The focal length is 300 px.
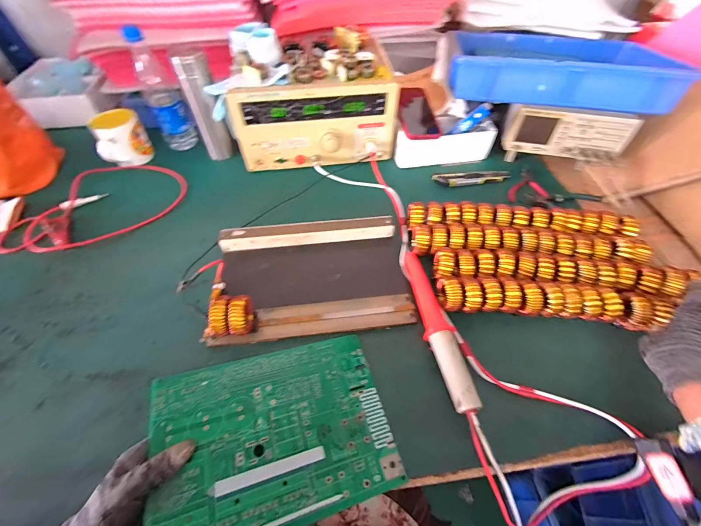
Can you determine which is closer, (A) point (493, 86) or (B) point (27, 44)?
(A) point (493, 86)

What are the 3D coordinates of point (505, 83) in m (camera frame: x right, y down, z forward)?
(0.295, -0.342, 0.570)

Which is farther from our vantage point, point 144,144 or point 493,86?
point 144,144

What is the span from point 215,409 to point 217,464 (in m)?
0.055

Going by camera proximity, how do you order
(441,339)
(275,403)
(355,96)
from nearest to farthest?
(275,403) < (441,339) < (355,96)

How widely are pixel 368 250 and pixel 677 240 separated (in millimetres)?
576

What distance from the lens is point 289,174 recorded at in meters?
0.646

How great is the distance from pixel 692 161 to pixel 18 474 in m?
1.071

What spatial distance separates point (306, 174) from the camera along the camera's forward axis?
62.9cm

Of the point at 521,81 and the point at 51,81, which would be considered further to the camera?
the point at 51,81

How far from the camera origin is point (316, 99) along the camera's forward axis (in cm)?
55.1

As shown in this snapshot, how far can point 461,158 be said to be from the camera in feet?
2.346

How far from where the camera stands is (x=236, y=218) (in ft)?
1.884

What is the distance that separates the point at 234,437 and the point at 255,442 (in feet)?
0.078

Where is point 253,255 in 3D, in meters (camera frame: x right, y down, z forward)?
(-0.161, -0.012, 0.497)

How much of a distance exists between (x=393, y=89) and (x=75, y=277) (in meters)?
0.625

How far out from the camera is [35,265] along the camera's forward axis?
1.607ft

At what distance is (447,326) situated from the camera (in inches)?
16.34

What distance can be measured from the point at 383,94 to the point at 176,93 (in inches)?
18.49

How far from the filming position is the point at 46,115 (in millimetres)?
686

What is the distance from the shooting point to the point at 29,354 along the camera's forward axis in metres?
0.407

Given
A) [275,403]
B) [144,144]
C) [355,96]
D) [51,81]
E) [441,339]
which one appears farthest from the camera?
[51,81]

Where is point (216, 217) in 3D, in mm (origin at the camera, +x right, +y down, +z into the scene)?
(-253, -85, 564)
